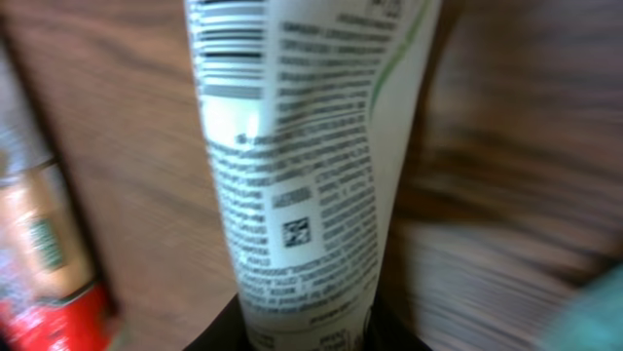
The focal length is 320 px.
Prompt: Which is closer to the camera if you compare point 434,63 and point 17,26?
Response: point 434,63

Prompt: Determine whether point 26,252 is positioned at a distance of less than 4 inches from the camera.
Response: no

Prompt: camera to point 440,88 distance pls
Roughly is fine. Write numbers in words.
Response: three inches

